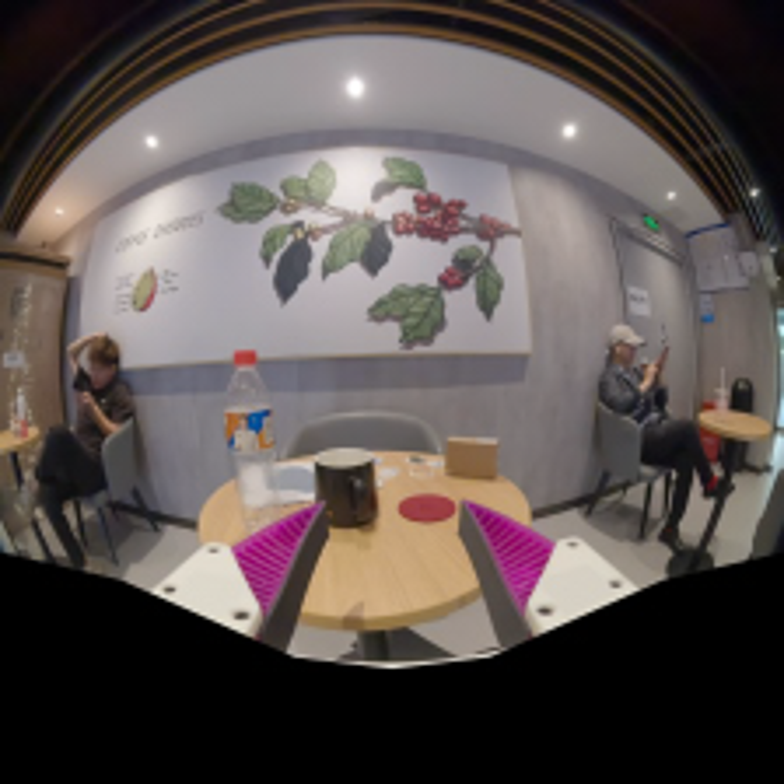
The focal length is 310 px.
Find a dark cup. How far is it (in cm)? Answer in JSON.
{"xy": [348, 495], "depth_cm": 39.4}
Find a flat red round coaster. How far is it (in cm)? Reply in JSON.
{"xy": [428, 509], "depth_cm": 45.0}
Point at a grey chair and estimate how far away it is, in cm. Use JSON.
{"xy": [365, 439], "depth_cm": 137.3}
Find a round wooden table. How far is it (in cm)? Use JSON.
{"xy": [386, 579], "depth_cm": 28.4}
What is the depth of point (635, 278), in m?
1.676
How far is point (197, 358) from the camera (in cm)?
139.4
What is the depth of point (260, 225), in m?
1.353
